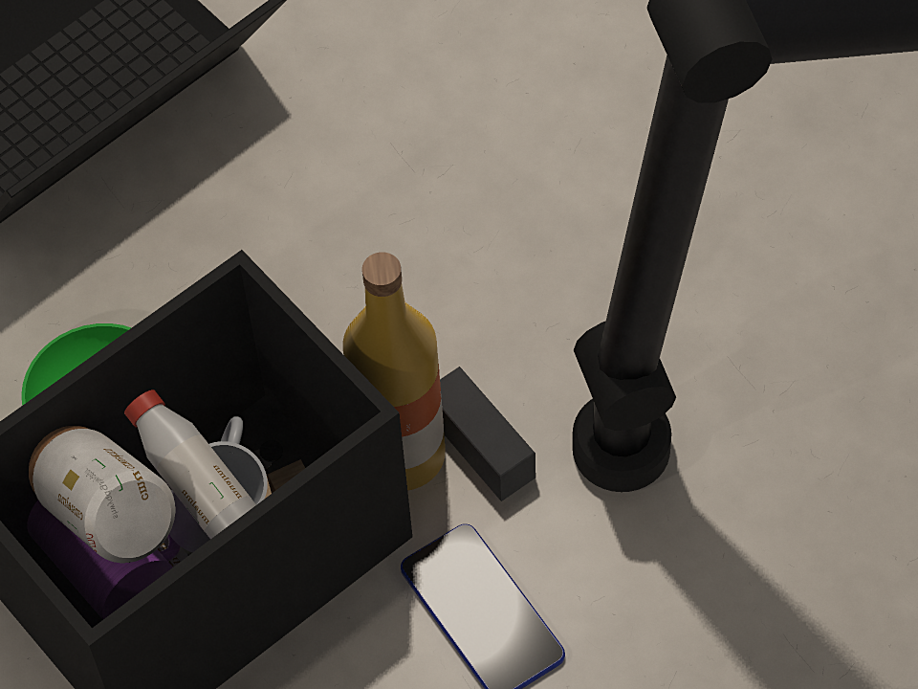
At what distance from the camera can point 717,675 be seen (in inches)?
86.61

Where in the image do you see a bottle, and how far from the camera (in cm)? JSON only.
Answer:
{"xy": [400, 365], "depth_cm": 212.4}

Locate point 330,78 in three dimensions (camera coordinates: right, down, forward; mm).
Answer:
(-121, -250, 2516)

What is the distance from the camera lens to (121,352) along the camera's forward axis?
212.4 cm

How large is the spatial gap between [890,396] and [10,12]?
91.0cm

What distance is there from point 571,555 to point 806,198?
1.373 feet

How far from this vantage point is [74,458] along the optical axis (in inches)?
81.63

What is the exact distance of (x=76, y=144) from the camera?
2.27 m

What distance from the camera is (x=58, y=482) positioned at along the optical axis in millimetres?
2071

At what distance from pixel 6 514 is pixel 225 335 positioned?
0.759ft

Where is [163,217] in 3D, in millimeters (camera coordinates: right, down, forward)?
(-270, -116, 2443)

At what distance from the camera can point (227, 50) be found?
244.4 centimetres

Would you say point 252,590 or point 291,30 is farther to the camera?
point 291,30

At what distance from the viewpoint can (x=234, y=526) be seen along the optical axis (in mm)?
2037

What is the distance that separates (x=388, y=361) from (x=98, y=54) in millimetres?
571

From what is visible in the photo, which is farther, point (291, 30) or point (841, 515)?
point (291, 30)

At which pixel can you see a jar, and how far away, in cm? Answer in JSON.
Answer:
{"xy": [101, 494], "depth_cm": 202.0}

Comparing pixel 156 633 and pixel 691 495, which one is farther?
pixel 691 495

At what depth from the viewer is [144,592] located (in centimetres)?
201.2
